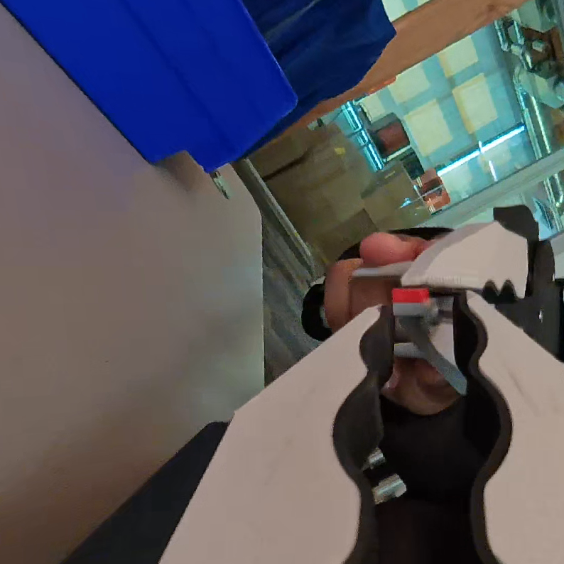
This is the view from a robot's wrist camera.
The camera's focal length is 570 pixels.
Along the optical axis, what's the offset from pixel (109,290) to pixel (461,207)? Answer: Pixel (461,207) is 3804 millimetres farther back.
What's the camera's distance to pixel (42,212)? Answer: About 267 millimetres from the camera.
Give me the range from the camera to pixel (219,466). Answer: About 89 millimetres from the camera.
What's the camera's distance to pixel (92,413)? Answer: The camera is 219 millimetres from pixel (92,413).
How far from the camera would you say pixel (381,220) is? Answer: Estimated at 4766 millimetres.
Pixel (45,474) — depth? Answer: About 184 millimetres.
